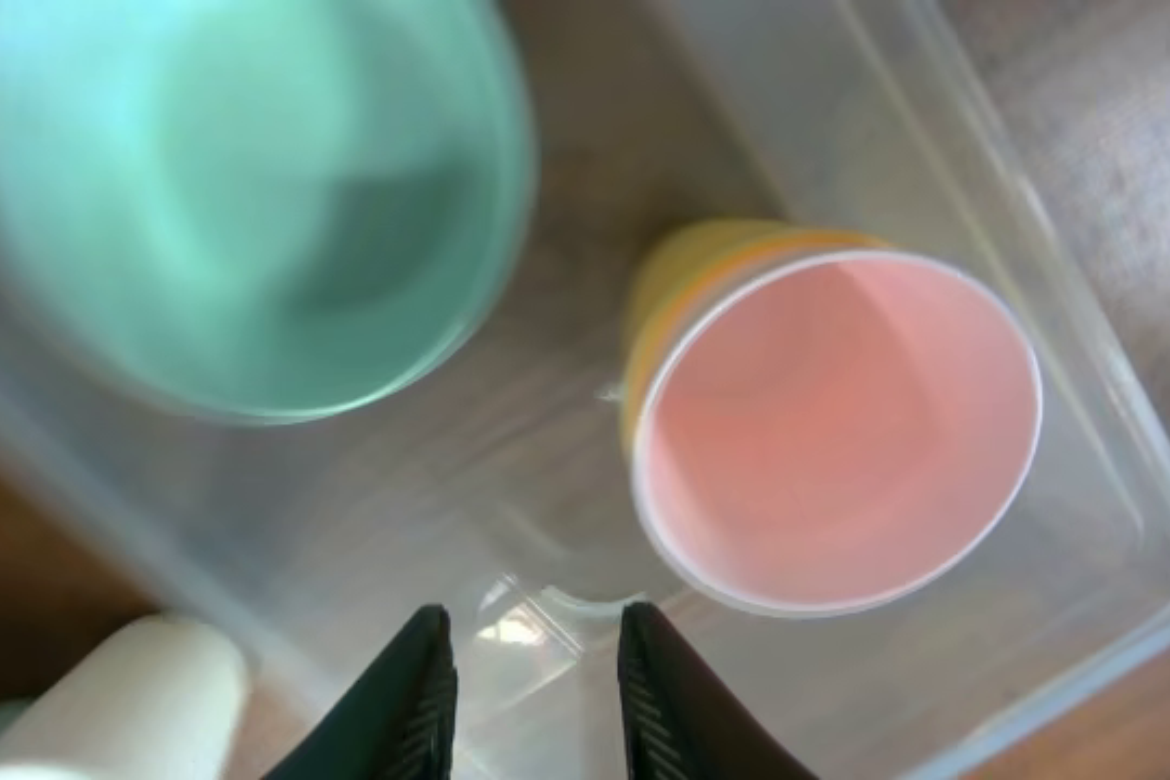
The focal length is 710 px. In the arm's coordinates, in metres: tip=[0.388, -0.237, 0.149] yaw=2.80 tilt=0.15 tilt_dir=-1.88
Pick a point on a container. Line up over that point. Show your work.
Container: at (798, 109)
Going straight down, the gripper lands at: (545, 354)
Error right in the picture ≈ 0.078 m
Error up in the picture ≈ 0.081 m
Picture right, in the arm's axes = (cos(yaw), sin(yaw)) = (cos(2.80), sin(2.80)) = (-0.942, 0.335)
Picture up, in the arm's axes = (-sin(yaw), cos(yaw)) = (-0.335, -0.942)
Move = error right × picture right + error up × picture up = 0.078 × (-0.942, 0.335) + 0.081 × (-0.335, -0.942) = (-0.101, -0.050) m
Target = tip + move = (0.388, -0.237) + (-0.101, -0.050) = (0.287, -0.287) m
Length of the move = √((-0.101)² + (-0.050)²) = 0.113 m
Lined up before moving (within 0.02 m)? 0.113 ≥ 0.02, so no
